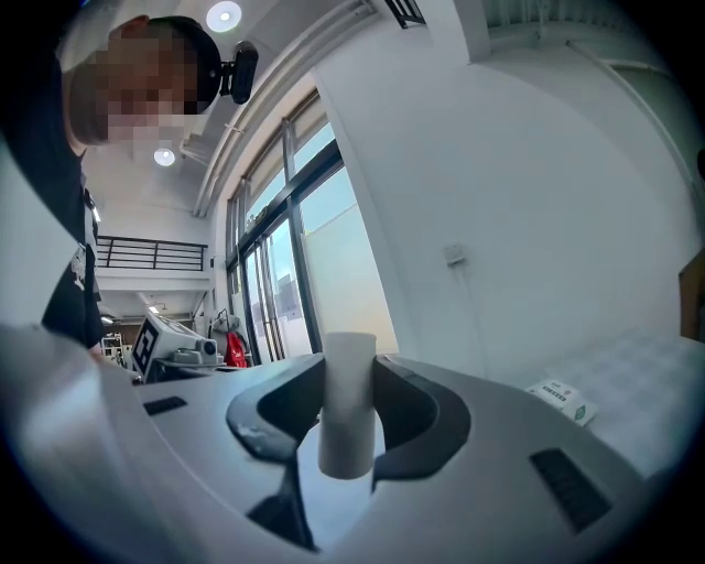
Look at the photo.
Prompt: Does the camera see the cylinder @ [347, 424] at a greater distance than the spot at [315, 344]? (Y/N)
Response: N

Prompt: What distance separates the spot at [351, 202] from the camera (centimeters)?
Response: 136.6cm

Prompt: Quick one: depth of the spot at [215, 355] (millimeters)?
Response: 169mm

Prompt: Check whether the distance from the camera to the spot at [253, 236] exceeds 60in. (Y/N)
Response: Y

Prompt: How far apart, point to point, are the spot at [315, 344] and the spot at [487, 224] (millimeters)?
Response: 1587mm

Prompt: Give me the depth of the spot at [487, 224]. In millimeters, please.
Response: 562mm

